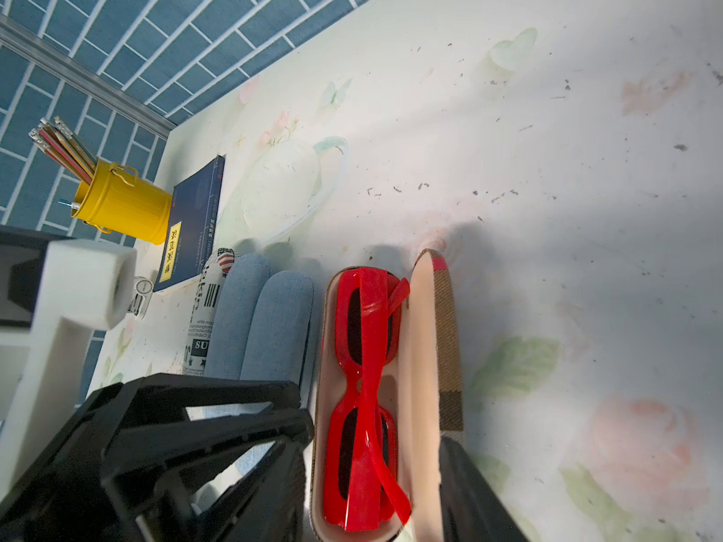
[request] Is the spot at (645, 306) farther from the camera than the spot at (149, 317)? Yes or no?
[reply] No.
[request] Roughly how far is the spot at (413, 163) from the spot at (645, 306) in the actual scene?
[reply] 185 millimeters.
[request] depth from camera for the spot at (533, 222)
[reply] 195 millimeters.
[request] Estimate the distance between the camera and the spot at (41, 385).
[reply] 112 millimeters.
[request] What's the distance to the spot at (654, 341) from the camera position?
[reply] 145 millimeters.
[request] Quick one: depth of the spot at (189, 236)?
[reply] 471 millimeters.
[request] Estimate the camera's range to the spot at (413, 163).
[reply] 268 millimeters.
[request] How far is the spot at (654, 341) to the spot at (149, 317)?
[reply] 609 millimeters.
